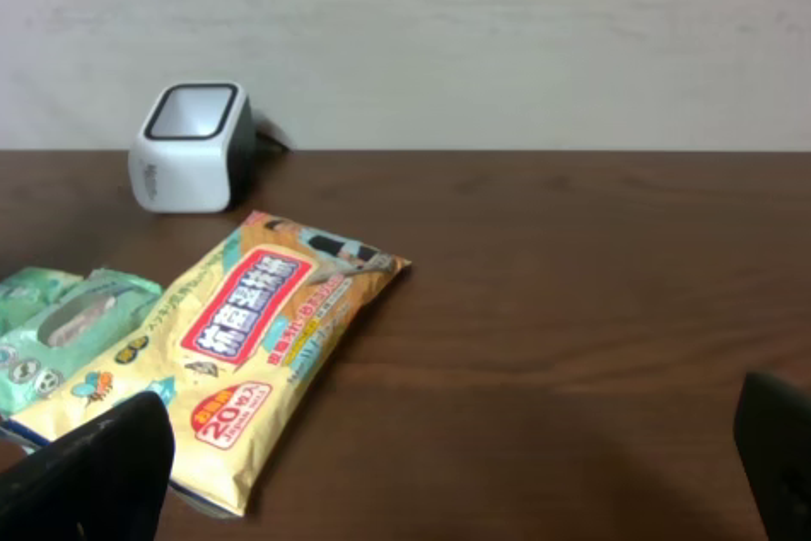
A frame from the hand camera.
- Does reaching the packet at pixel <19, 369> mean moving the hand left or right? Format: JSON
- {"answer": "left"}
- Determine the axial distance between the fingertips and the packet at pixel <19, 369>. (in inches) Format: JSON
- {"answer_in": 6.4}
